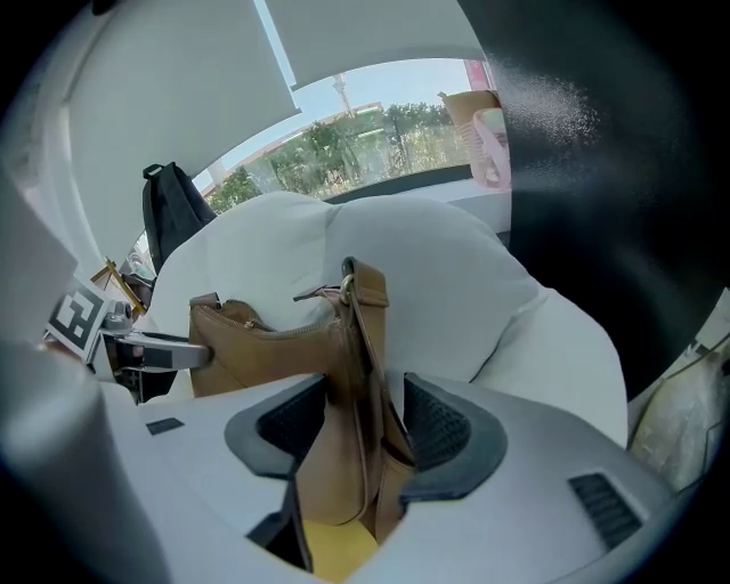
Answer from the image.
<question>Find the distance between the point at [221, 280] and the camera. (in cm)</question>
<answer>22.9 cm.</answer>
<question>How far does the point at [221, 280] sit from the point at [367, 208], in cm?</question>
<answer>24.9 cm.</answer>
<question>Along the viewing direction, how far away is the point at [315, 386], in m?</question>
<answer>0.092 m.</answer>
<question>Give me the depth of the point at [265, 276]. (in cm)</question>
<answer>21.9 cm.</answer>
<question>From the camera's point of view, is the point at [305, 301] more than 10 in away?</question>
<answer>No.</answer>
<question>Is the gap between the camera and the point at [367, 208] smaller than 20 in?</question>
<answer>Yes.</answer>
